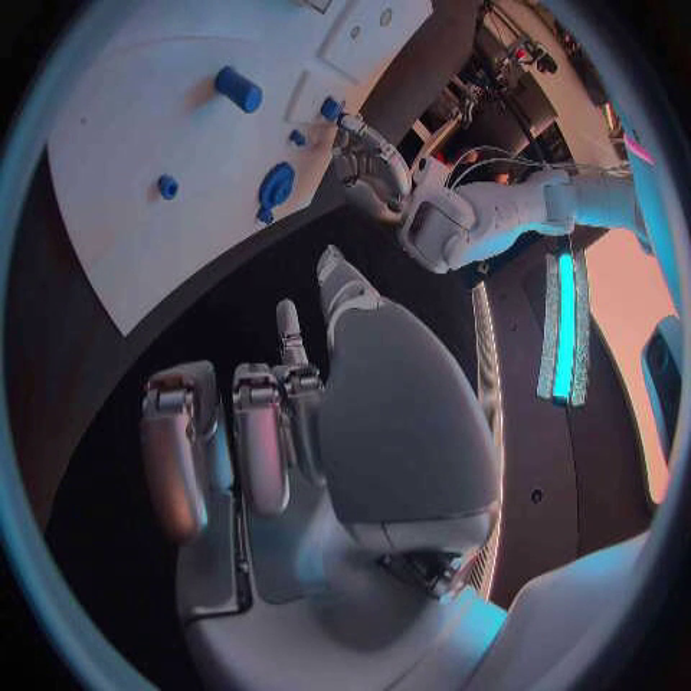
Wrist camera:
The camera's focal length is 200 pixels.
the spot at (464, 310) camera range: 185.8 cm.
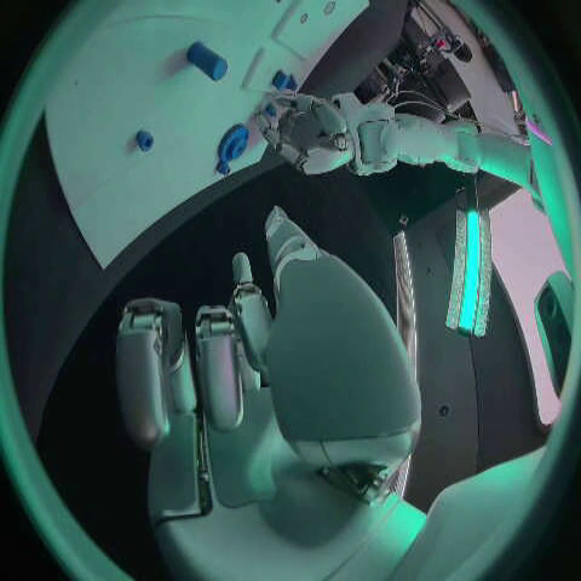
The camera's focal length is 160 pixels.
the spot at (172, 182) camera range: 17.4 cm.
